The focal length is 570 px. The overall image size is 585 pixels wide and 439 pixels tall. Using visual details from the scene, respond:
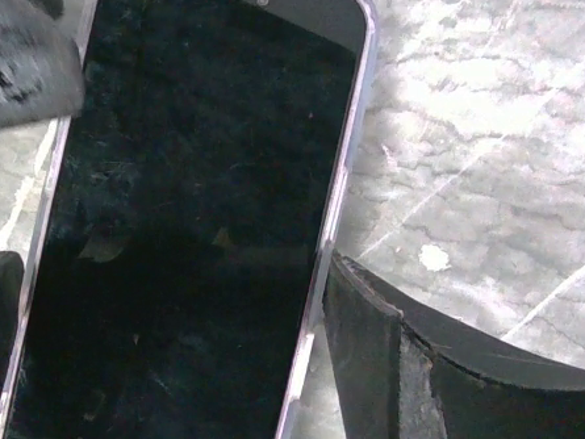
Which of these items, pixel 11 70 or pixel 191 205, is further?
pixel 191 205

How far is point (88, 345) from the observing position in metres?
0.140

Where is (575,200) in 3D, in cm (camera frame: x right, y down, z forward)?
(7.2, -0.5, 16.1)

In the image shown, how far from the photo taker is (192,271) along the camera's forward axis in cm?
14.2

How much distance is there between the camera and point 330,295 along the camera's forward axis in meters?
0.146

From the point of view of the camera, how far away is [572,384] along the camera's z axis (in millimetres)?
70

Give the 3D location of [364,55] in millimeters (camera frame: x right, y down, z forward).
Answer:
(17, -41, 144)

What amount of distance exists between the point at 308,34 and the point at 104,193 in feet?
0.213

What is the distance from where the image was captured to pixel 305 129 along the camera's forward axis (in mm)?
143

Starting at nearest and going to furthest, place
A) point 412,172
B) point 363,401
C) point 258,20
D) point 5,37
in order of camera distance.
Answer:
1. point 5,37
2. point 363,401
3. point 258,20
4. point 412,172

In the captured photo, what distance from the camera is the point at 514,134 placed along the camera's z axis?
162 millimetres

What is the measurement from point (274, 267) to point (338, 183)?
0.086ft

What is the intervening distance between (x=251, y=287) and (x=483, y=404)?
0.255 feet

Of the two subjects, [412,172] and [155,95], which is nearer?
[155,95]

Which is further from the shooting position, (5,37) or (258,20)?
(258,20)

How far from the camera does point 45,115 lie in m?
0.079

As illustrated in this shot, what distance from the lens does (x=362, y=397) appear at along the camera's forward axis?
122 millimetres

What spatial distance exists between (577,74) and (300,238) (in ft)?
0.282

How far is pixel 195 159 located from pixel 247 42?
1.26 inches

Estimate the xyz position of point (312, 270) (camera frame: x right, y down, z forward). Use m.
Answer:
(0.004, 0.012, 0.144)

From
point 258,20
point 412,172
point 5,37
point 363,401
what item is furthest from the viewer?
point 412,172

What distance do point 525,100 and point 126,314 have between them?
0.119 meters

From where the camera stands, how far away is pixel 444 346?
0.297ft
